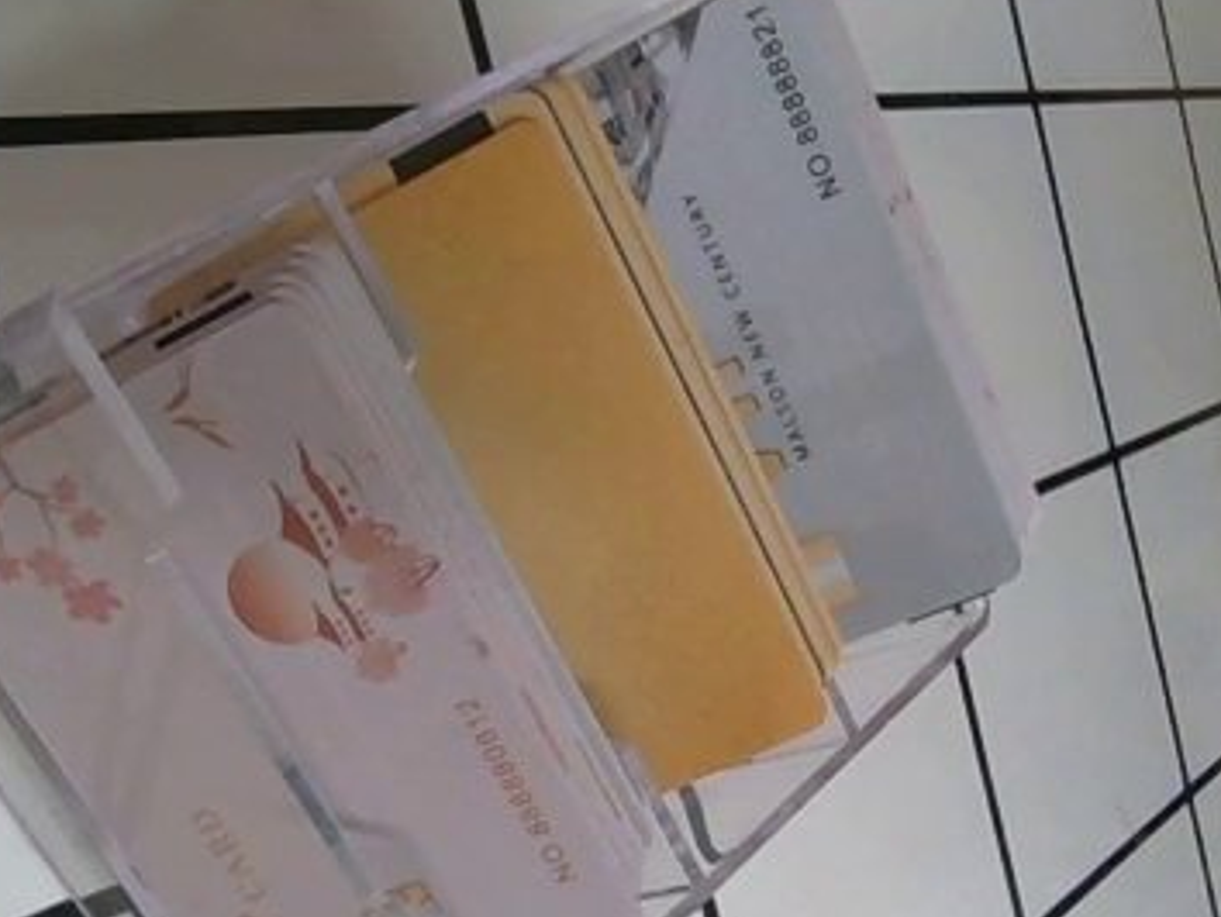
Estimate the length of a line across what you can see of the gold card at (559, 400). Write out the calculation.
Real size ≈ 8.4 cm
Opposite edges: (442, 159), (737, 763)
Size in pixels = √((737 − 442)² + (763 − 159)²) = 672 px
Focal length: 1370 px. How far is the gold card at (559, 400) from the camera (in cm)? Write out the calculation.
Depth = focal length × real size / size in pixels = 1370 × 8.4 / 672 = 17.1 cm
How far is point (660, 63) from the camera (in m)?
0.167
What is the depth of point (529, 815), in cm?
16.3
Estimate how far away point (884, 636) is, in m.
0.196
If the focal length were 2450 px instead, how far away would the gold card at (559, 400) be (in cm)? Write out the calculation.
Depth = focal length × real size / size in pixels = 2450 × 8.4 / 672 = 30.6 cm
